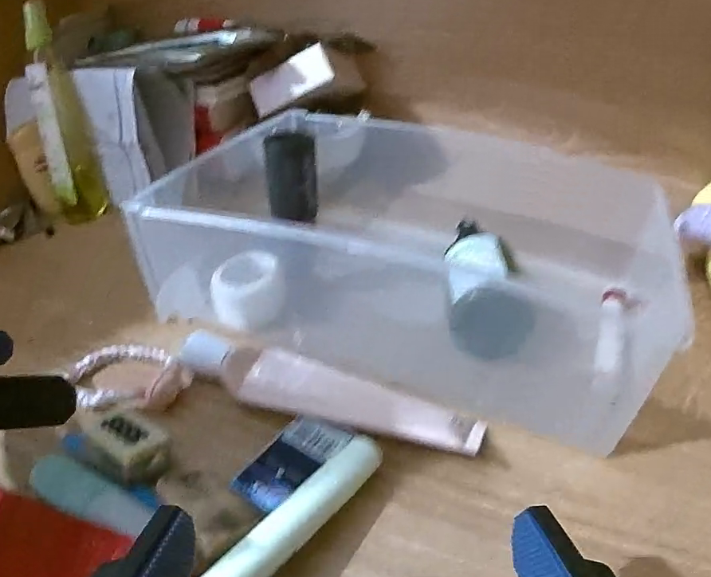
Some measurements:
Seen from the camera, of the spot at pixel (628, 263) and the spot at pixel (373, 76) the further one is the spot at pixel (373, 76).
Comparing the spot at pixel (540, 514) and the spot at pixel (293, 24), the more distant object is the spot at pixel (293, 24).
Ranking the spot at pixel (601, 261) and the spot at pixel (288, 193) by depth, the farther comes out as the spot at pixel (601, 261).
